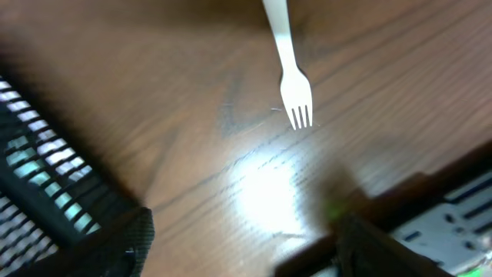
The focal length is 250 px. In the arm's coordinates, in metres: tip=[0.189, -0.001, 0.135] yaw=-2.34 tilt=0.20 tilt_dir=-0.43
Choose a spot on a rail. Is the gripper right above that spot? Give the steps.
Rail: at (453, 223)
Where the gripper would land: (255, 136)
Gap right in the picture ≈ 0.170 m
Gap up in the picture ≈ -0.062 m
Picture right, in the arm's axes = (cos(yaw), sin(yaw)) = (cos(-2.34), sin(-2.34)) = (-0.696, -0.718)
Picture up, in the arm's axes = (-sin(yaw), cos(yaw)) = (0.718, -0.696)
Move = gap right · picture right + gap up · picture up = 0.170 · (-0.696, -0.718) + (-0.062) · (0.718, -0.696) = (-0.163, -0.079) m
Goal = tip + move = (0.189, -0.001) + (-0.163, -0.079) = (0.026, -0.080) m
Length of the move = √((-0.163)² + (-0.079)²) = 0.181 m
Lined up (within 0.02 m)? 0.181 ≥ 0.02, so no
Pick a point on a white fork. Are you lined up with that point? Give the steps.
White fork: at (292, 77)
Where the gripper would land: (255, 136)
Gap right in the picture ≈ 0.033 m
Gap up in the picture ≈ 0.057 m
Picture right, in the arm's axes = (cos(yaw), sin(yaw)) = (cos(-2.34), sin(-2.34)) = (-0.696, -0.718)
Picture up, in the arm's axes = (-sin(yaw), cos(yaw)) = (0.718, -0.696)
Move = gap right · picture right + gap up · picture up = 0.033 · (-0.696, -0.718) + 0.057 · (0.718, -0.696) = (0.018, -0.063) m
Goal = tip + move = (0.189, -0.001) + (0.018, -0.063) = (0.207, -0.064) m
Length of the move = √(0.018² + (-0.063)²) = 0.066 m
Lined up (within 0.02 m)? 0.066 ≥ 0.02, so no
